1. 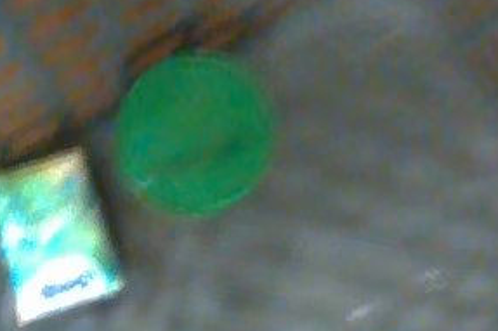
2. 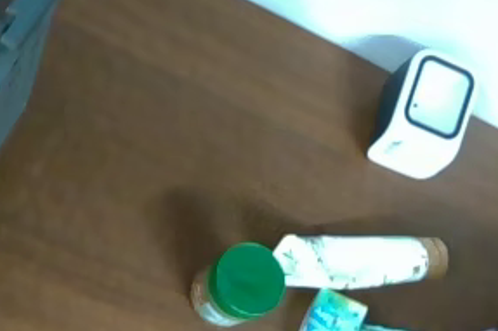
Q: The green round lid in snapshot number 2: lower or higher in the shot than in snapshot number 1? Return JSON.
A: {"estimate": "lower"}
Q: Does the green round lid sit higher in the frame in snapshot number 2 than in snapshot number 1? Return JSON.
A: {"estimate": "no"}
